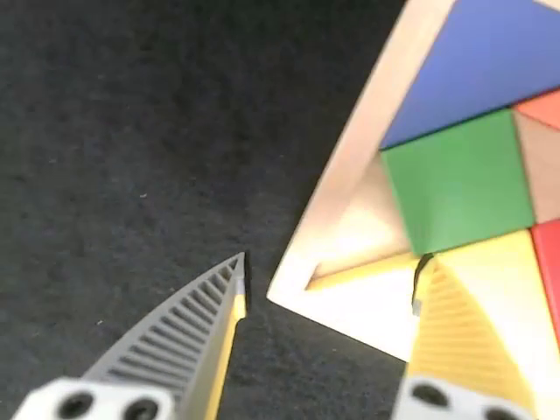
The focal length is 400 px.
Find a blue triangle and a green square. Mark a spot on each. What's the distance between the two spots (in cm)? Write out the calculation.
Blue triangle: at (493, 57), depth ≈ 11.0 cm
Green square: at (458, 177), depth ≈ 11.9 cm
Gap across the image ≈ 3.3 cm
Depth gap = 11.9 - 11.0 = 0.9 cm
Straight-line distance = √(gap across the image² + depth gap²) = √(3.3² + 0.9²) = 3.4 cm
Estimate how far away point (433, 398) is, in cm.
7.3
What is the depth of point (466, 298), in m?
0.104
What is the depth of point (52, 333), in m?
0.165
